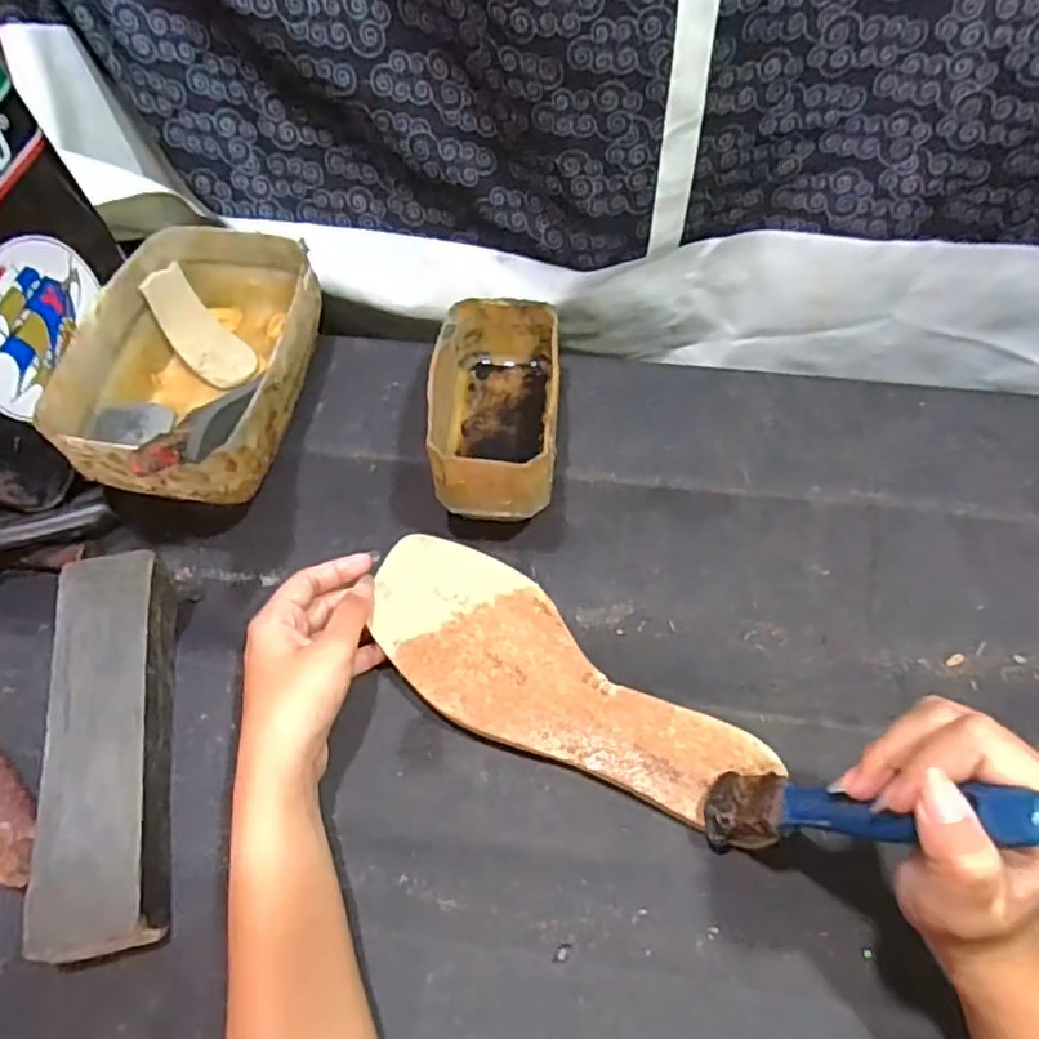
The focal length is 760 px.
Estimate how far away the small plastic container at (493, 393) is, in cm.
46.3
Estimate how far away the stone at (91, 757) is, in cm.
38.5
